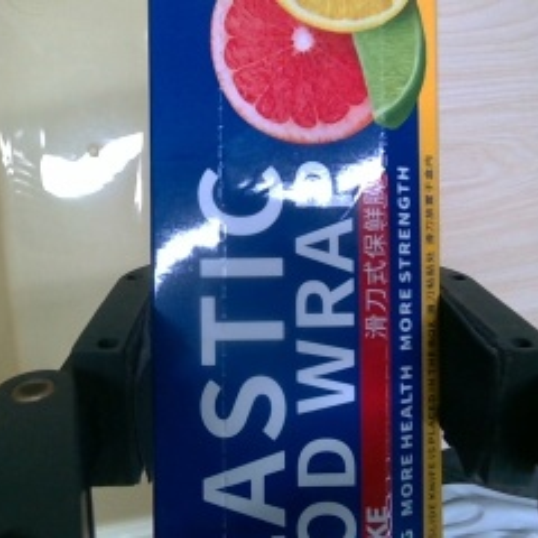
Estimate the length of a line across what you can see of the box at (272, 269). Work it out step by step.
Physical span ≈ 4.9 cm
Edge pixels: (155, 269), (438, 269)
Apparent span = 438 − 155 = 283 px
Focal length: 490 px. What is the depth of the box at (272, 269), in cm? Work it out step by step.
Distance from the camera = focal length × physical span / apparent span = 490 × 4.9 / 283 = 8.5 cm
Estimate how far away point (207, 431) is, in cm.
8.1
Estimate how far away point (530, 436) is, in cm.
7.2
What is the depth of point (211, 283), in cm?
8.2
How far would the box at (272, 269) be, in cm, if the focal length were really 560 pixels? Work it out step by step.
Distance from the camera = focal length × physical span / apparent span = 560 × 4.9 / 283 = 9.7 cm
